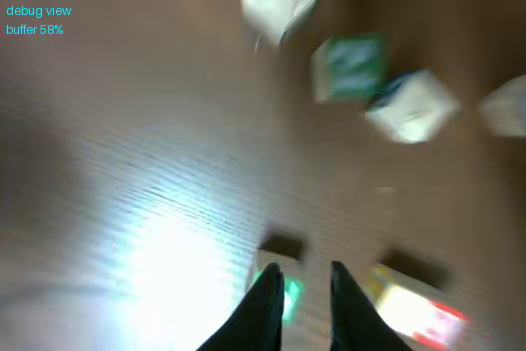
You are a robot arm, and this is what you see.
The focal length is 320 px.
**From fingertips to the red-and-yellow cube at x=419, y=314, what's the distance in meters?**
0.132 metres

